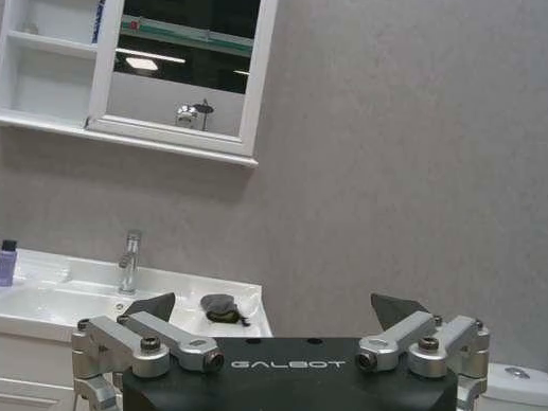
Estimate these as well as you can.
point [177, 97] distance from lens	114 centimeters
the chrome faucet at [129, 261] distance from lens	106 centimeters
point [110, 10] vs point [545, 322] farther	point [545, 322]
